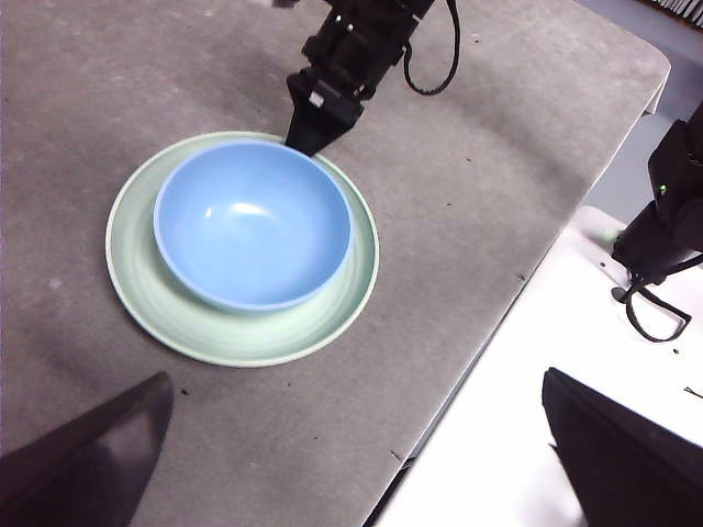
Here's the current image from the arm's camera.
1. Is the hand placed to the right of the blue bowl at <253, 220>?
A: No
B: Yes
B
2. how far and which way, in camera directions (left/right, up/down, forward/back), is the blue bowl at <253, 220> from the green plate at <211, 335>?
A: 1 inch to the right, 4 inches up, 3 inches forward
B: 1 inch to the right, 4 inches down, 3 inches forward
A
